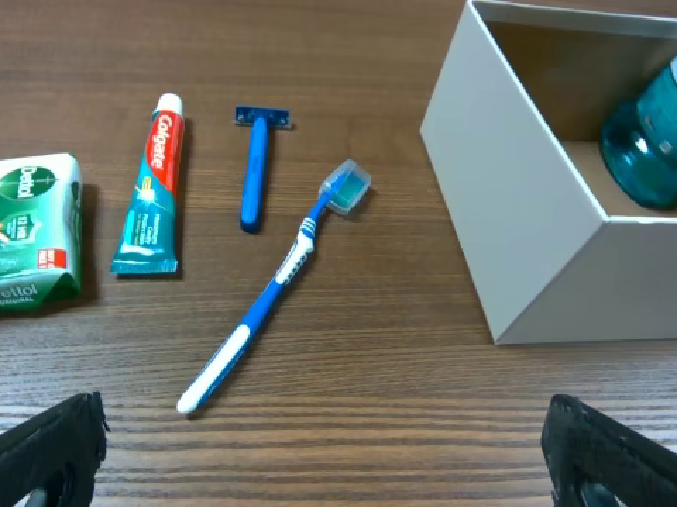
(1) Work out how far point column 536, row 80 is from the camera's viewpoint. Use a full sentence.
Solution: From where the picture was taken, point column 536, row 80 is about 338 mm away.
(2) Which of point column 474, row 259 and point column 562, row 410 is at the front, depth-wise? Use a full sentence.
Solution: Checking point column 474, row 259 against point column 562, row 410, the one with less depth is point column 562, row 410.
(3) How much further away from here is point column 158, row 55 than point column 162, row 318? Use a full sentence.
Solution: In this image, point column 158, row 55 is behind point column 162, row 318 by roughly 147 mm.
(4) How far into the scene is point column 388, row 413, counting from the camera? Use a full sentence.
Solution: The camera's distance to point column 388, row 413 comes out to 221 mm.
